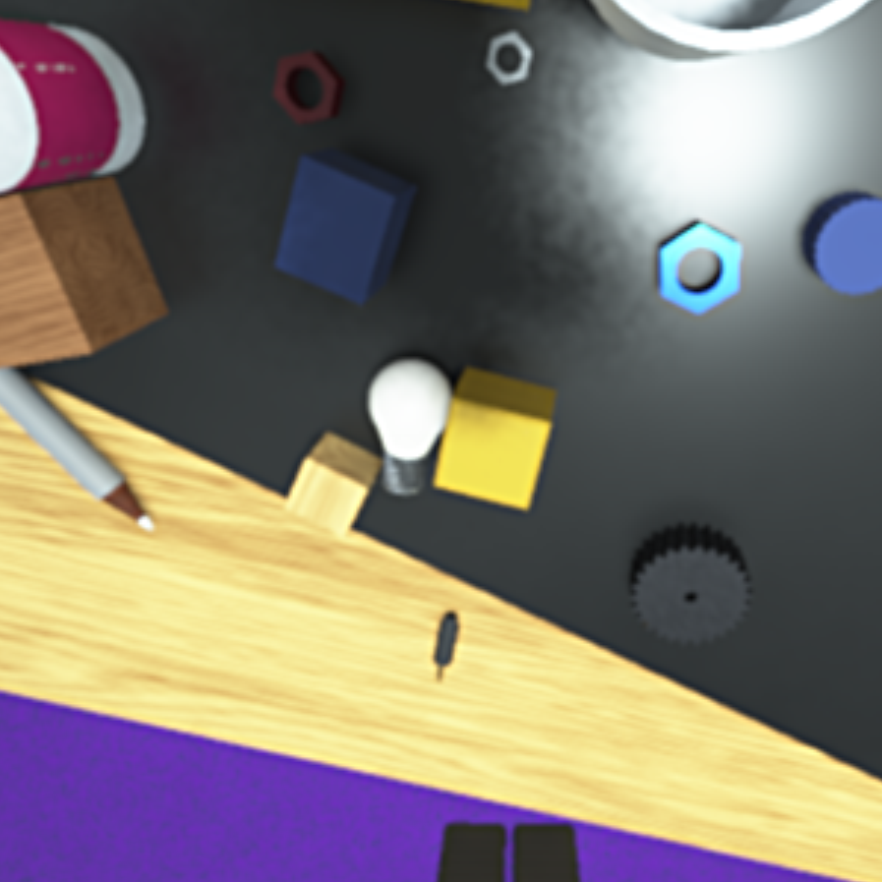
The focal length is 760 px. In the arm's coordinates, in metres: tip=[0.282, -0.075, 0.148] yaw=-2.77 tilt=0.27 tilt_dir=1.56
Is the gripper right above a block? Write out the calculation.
Block: at (494, 438)
Going straight down, the gripper lands at: (575, 357)
Offset right in the image ~ -0.027 m
Offset up in the image ~ -0.020 m
Image right, in the arm's axes = (cos(yaw), sin(yaw)) = (cos(-2.77), sin(-2.77)) = (-0.932, -0.363)
Image up, in the arm's axes = (-sin(yaw), cos(yaw)) = (0.363, -0.932)
Move = offset right * image right + offset up * image up = -0.027 * (-0.932, -0.363) + (-0.020) * (0.363, -0.932) = (0.018, 0.028) m
New position = tip + move = (0.282, -0.075) + (0.018, 0.028) = (0.300, -0.047) m
Distance to move = sqrt(0.018**2 + 0.028**2) = 0.033 m
Lined up (within 0.02 m)? 0.033 >= 0.02, so no
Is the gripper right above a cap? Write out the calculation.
Cap: at (856, 243)
Going straight down, the gripper lands at: (575, 357)
Offset right in the image ~ 0.088 m
Offset up in the image ~ 0.050 m
Image right, in the arm's axes = (cos(yaw), sin(yaw)) = (cos(-2.77), sin(-2.77)) = (-0.932, -0.363)
Image up, in the arm's axes = (-sin(yaw), cos(yaw)) = (0.363, -0.932)
Move = offset right * image right + offset up * image up = 0.088 * (-0.932, -0.363) + 0.050 * (0.363, -0.932) = (-0.064, -0.079) m
New position = tip + move = (0.282, -0.075) + (-0.064, -0.079) = (0.218, -0.154) m
Distance to move = sqrt((-0.064)**2 + (-0.079)**2) = 0.102 m
Lined up (within 0.02 m)? 0.102 >= 0.02, so no
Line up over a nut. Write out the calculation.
Nut: at (715, 281)
Going straight down, the gripper lands at: (575, 357)
Offset right in the image ~ 0.047 m
Offset up in the image ~ 0.033 m
Image right, in the arm's axes = (cos(yaw), sin(yaw)) = (cos(-2.77), sin(-2.77)) = (-0.932, -0.363)
Image up, in the arm's axes = (-sin(yaw), cos(yaw)) = (0.363, -0.932)
Move = offset right * image right + offset up * image up = 0.047 * (-0.932, -0.363) + 0.033 * (0.363, -0.932) = (-0.032, -0.048) m
New position = tip + move = (0.282, -0.075) + (-0.032, -0.048) = (0.250, -0.123) m
Distance to move = sqrt((-0.032)**2 + (-0.048)**2) = 0.058 m
Lined up before the move (within 0.02 m)? 0.058 >= 0.02, so no
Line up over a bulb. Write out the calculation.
Bulb: at (408, 420)
Going straight down, the gripper lands at: (575, 357)
Offset right in the image ~ -0.059 m
Offset up in the image ~ -0.017 m
Image right, in the arm's axes = (cos(yaw), sin(yaw)) = (cos(-2.77), sin(-2.77)) = (-0.932, -0.363)
Image up, in the arm's axes = (-sin(yaw), cos(yaw)) = (0.363, -0.932)
Move = offset right * image right + offset up * image up = -0.059 * (-0.932, -0.363) + (-0.017) * (0.363, -0.932) = (0.049, 0.037) m
New position = tip + move = (0.282, -0.075) + (0.049, 0.037) = (0.331, -0.038) m
Distance to move = sqrt(0.049**2 + 0.037**2) = 0.061 m
Lined up before the move (within 0.02 m)? 0.061 >= 0.02, so no
